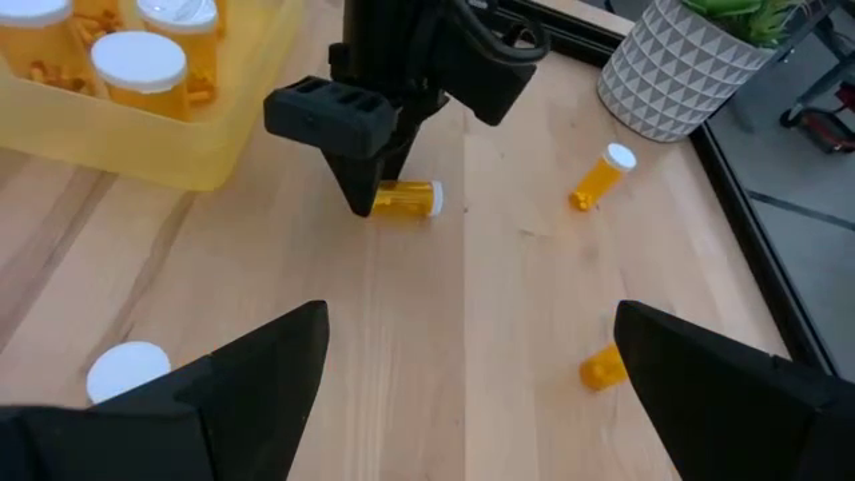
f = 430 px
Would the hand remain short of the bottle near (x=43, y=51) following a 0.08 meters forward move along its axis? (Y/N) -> Y
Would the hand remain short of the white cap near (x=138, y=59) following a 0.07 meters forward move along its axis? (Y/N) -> Y
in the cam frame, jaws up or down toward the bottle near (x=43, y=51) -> up
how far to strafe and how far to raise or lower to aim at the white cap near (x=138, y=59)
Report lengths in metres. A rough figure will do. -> 0.17 left, then 0.07 up
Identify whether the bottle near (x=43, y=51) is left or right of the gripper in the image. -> left
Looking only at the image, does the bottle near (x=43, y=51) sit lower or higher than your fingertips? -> higher
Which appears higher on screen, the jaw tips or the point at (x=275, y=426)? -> the jaw tips
